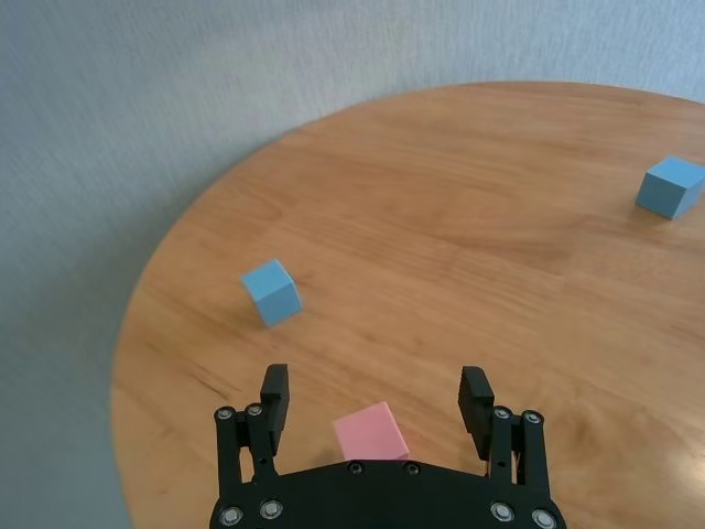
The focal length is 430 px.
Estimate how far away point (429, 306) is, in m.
0.304
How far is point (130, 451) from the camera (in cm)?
26.1
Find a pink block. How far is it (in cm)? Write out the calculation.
Position in the image: (371, 431)
Endpoints: (342, 450), (397, 429)
Size in the image = √((397 - 342)² + (450 - 429)²) = 59 px
Actual size ≈ 2.9 cm
Depth = focal length · actual size / size in the image = 430 · 2.9 / 59 = 21.1 cm
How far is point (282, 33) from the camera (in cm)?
46.0
